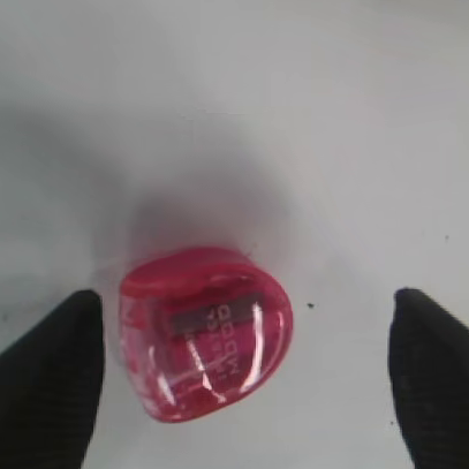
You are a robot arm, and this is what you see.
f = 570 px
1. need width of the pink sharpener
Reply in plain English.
Probably around 1.6in.
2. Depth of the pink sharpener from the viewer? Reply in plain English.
Looks like 5.2in.
